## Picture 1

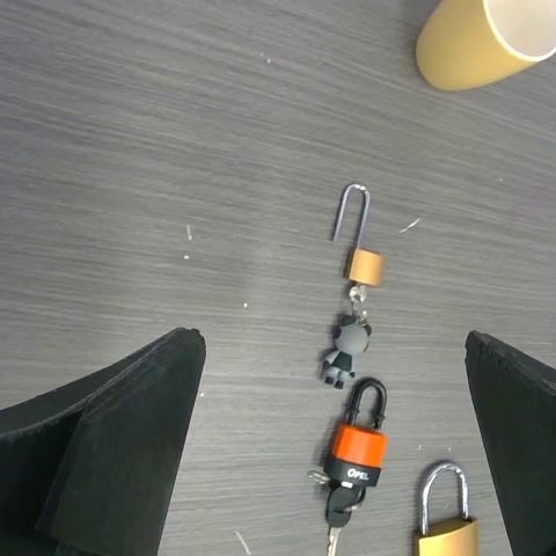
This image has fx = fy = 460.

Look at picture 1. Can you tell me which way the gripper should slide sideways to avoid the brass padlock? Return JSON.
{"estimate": "left"}
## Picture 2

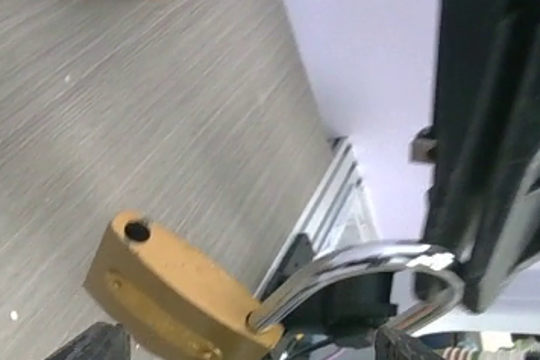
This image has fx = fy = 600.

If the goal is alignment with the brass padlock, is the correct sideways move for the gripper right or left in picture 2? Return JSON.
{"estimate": "left"}
